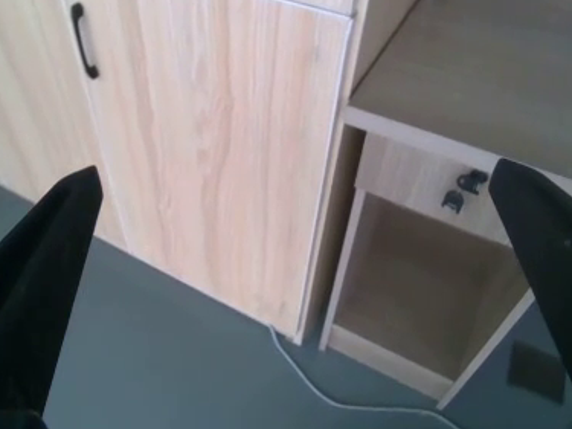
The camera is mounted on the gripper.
Point to a wooden cabinet door, then give the depth in millimeters.
Answer:
(202,116), 774 millimetres
i need the depth for the surface at (107,19)
Answer:
~733 millimetres
